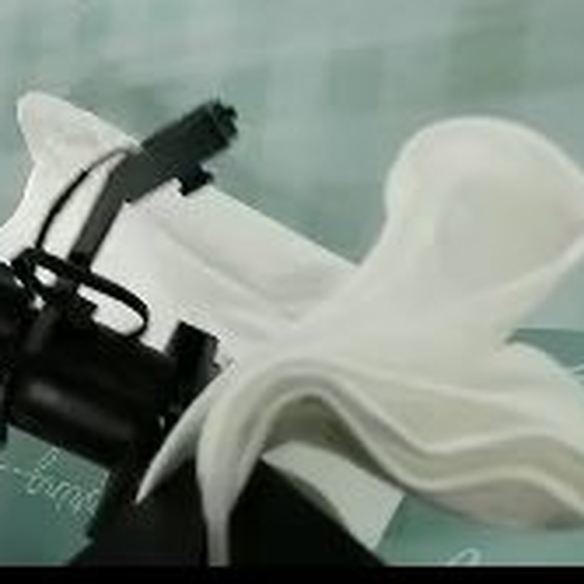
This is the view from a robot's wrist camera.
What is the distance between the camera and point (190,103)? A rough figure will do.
The camera is 55 centimetres from point (190,103).

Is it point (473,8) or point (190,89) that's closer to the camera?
Point (473,8).

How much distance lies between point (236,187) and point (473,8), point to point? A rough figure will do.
About 17 centimetres apart.

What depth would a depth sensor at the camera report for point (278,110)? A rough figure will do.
That's 51 centimetres.

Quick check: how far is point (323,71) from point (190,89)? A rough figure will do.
About 10 centimetres, straight-line.

